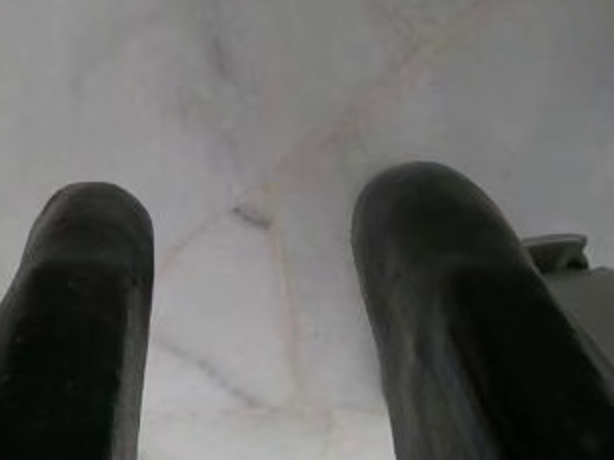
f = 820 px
The surface at (223, 373) has a depth from the camera of 65.2 centimeters.
Seen from the camera, the surface at (251, 457) lies at a depth of 66.0 centimeters.
The z-distance from the camera to the surface at (199, 179) is 63.6 centimeters.
The range from the camera to the surface at (345, 395) is 65.3 centimeters.
distance from the surface at (251, 457) to the surface at (345, 395) is roughly 9.0 centimeters
The vector from the surface at (193, 11) to the surface at (223, 373) has a length of 28.3 centimeters.
The photo places the surface at (91, 149) at a depth of 63.2 centimeters.
